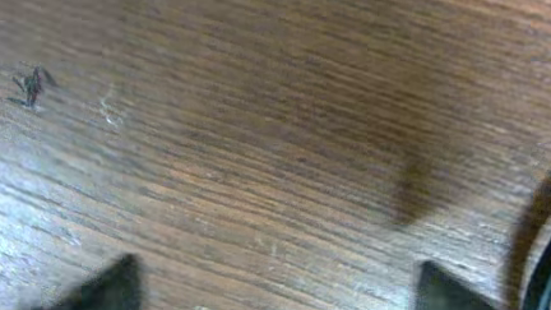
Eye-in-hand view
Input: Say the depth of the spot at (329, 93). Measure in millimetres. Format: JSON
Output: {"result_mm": 108}
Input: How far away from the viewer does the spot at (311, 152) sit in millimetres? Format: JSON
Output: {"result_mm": 112}
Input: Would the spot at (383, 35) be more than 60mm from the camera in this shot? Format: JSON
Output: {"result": true}
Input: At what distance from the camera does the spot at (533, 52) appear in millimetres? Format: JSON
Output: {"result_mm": 97}
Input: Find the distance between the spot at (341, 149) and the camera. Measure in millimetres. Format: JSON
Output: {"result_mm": 111}
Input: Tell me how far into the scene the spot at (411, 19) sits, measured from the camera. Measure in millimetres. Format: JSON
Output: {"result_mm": 100}
